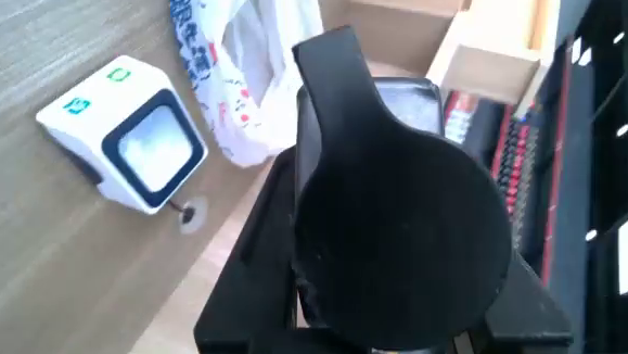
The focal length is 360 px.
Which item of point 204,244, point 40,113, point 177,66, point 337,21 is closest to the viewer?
point 40,113

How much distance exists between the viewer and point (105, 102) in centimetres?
28.2

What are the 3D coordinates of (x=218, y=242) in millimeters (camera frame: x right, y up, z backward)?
(-146, -101, -548)

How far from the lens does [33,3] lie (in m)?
0.248

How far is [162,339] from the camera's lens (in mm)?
465

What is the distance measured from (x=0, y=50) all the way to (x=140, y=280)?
280mm

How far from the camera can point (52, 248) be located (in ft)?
1.036

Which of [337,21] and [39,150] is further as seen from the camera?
[337,21]

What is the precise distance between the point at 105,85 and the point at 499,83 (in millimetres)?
752

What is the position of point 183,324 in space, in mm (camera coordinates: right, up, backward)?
(-173, -196, -475)

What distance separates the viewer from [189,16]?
13.61 inches

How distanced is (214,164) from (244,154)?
5.0 cm

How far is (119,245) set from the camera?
0.383m

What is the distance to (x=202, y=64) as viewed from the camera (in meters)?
0.377

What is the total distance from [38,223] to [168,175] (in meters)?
0.107

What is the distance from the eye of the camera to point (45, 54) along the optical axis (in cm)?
26.5

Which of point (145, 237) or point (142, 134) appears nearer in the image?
point (142, 134)

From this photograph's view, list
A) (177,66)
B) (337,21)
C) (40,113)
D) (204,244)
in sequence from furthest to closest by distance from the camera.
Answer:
1. (337,21)
2. (204,244)
3. (177,66)
4. (40,113)

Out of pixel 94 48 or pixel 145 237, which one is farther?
pixel 145 237

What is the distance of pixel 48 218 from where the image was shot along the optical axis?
0.304 m

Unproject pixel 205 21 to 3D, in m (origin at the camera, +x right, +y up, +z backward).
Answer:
(-0.103, 0.148, -0.339)

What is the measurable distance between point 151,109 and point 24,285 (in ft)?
0.599

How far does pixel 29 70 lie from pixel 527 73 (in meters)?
0.807
